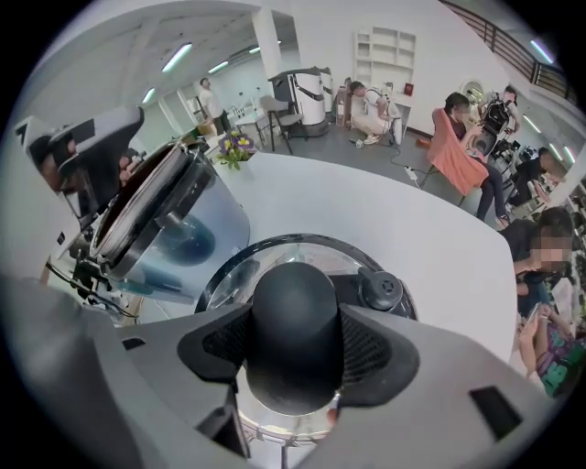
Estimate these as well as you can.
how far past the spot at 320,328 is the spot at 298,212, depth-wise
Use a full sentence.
Along the optical axis, the spot at 298,212 lies beyond the spot at 320,328 by 230 mm.
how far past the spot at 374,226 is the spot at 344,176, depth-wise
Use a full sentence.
Along the optical axis, the spot at 344,176 lies beyond the spot at 374,226 by 84 mm.
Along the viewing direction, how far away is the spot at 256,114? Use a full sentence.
Seen from the camera, the spot at 256,114 lies at a depth of 1687 mm.
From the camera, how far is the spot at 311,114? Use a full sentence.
In this image, the depth of the spot at 311,114 is roughly 1663 mm.
